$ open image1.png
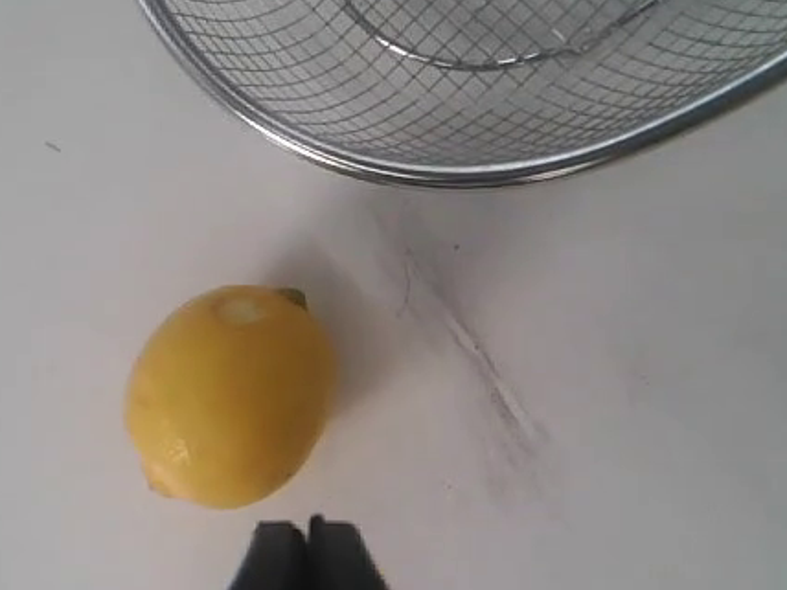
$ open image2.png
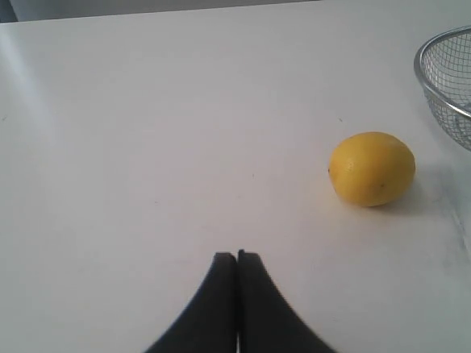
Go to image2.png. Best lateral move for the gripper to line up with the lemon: right.
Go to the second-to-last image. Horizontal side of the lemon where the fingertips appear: right
